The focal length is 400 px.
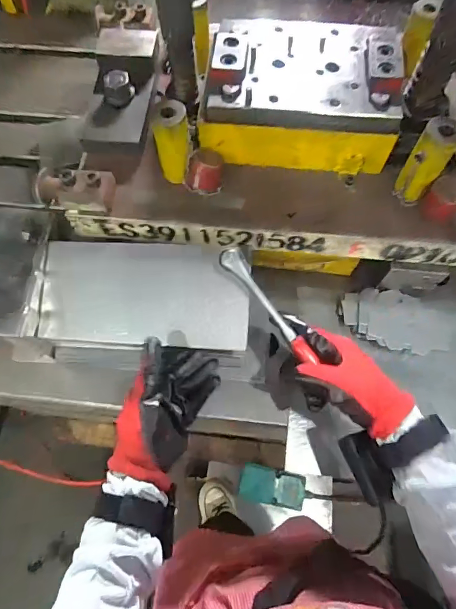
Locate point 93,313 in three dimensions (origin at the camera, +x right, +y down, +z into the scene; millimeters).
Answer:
(-172, 12, 514)

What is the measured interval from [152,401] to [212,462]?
3.085 feet

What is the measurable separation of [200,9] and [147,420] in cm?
52.0

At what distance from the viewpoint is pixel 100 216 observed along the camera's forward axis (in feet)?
1.645

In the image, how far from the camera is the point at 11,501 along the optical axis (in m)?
1.471

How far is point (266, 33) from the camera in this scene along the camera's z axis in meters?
0.504

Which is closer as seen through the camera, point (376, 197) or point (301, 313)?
point (376, 197)

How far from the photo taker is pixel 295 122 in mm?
474

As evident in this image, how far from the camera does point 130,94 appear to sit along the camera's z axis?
55.0cm

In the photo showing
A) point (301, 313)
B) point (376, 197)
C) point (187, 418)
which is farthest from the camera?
point (301, 313)

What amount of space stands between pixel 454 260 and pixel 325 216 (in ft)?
0.571

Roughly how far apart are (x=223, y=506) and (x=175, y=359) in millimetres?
891

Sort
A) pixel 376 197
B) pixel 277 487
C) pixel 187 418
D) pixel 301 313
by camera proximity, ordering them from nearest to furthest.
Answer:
pixel 187 418
pixel 376 197
pixel 301 313
pixel 277 487

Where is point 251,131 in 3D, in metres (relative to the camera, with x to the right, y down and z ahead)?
(0.029, -0.209, 0.485)

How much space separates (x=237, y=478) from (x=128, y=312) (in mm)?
882

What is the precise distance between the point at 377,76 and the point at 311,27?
0.406ft

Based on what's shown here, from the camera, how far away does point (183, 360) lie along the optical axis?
1.549 ft

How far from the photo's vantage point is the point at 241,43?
1.605 ft

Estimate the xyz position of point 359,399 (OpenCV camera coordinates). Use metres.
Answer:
(0.129, 0.093, 0.391)

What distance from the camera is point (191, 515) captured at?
1.390 m

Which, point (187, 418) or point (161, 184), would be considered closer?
point (187, 418)

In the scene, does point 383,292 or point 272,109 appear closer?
point 272,109

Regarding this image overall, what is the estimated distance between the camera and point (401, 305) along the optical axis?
1.866 feet
